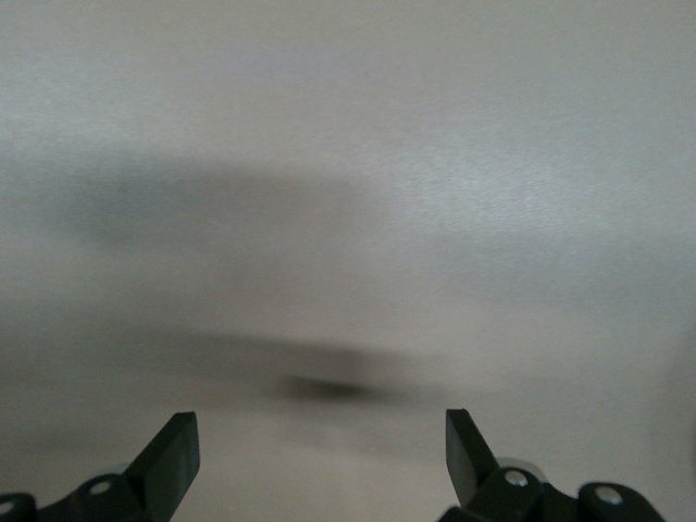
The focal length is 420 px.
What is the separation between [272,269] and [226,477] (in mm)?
104

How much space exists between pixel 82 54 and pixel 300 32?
0.296ft

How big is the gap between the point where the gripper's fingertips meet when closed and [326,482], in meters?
0.06

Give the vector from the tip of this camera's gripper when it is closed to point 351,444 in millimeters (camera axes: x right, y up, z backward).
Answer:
(11, -27, -37)

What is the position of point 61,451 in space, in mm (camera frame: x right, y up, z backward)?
(-135, -88, -195)

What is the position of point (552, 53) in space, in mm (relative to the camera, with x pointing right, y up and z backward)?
(87, 90, -179)

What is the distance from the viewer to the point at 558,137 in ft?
0.61

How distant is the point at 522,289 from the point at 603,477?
0.352 feet

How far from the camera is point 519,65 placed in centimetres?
18.0

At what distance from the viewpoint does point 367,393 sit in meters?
0.20

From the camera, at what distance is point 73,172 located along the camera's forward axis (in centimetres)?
17.8

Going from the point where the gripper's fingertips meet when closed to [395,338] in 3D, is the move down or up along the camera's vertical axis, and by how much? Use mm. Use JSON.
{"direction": "up", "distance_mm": 25}

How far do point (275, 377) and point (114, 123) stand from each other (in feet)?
0.43

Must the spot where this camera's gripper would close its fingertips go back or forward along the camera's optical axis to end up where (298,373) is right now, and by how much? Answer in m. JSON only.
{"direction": "forward", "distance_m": 0.031}

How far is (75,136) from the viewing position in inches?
6.92

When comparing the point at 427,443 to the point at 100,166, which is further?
the point at 427,443

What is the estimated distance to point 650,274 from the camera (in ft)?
0.64

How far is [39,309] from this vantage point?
18.5 centimetres

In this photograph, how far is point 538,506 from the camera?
96 mm

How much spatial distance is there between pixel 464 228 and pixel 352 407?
98mm

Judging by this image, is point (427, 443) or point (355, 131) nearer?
point (355, 131)

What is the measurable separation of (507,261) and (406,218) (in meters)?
0.05

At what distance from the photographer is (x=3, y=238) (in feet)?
0.59

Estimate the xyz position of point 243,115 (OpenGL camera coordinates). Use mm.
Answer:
(-46, 62, -178)
